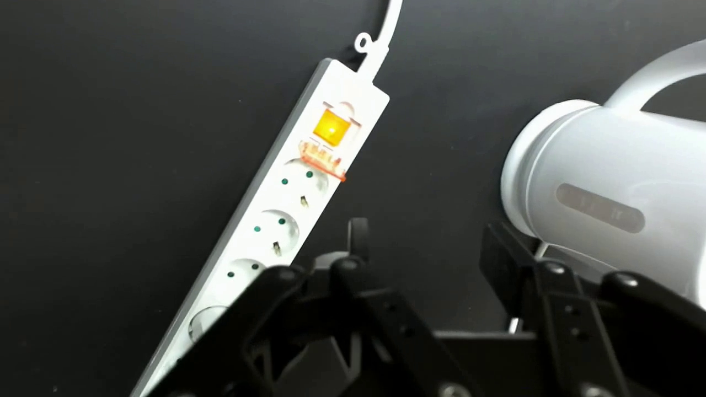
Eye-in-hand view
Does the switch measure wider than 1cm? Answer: Yep.
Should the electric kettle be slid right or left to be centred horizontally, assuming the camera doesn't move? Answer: Left.
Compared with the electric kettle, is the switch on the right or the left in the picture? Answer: Left.
